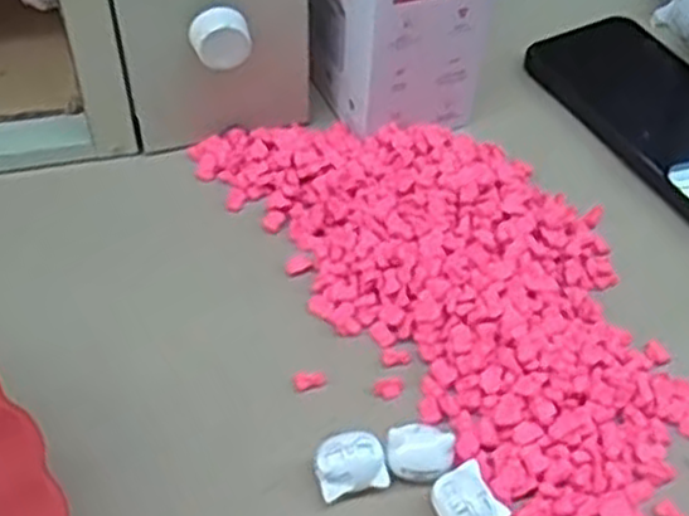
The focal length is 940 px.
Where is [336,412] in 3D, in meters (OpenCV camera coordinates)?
(-0.003, 0.062, 0.377)

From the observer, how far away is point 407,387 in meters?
0.39

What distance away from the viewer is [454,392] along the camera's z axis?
378mm

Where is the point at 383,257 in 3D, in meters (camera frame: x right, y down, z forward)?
(0.017, 0.000, 0.410)

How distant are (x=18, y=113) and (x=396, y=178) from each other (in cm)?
19.3

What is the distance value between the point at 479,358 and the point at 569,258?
3.02 inches

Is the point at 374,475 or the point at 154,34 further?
the point at 154,34

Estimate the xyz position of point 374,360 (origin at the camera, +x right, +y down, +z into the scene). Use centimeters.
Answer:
(1.3, 4.3, 39.3)

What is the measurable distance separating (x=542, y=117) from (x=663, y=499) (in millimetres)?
226

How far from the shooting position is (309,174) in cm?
45.1

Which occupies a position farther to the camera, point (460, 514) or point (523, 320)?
point (523, 320)

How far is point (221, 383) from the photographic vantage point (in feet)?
1.28

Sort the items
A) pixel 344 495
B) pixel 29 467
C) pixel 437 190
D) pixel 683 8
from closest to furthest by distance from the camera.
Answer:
pixel 29 467
pixel 344 495
pixel 437 190
pixel 683 8

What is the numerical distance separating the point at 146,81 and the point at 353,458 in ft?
0.68

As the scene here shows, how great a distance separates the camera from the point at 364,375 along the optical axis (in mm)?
388

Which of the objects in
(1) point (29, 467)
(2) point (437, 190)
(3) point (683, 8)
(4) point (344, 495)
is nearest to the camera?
(1) point (29, 467)

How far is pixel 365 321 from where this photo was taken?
0.41 meters

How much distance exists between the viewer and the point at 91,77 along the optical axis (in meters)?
0.44

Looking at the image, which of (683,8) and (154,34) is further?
(683,8)

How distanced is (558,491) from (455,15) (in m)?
0.22

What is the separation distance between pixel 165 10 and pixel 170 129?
0.224ft

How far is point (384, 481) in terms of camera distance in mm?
348

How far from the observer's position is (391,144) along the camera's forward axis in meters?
0.46
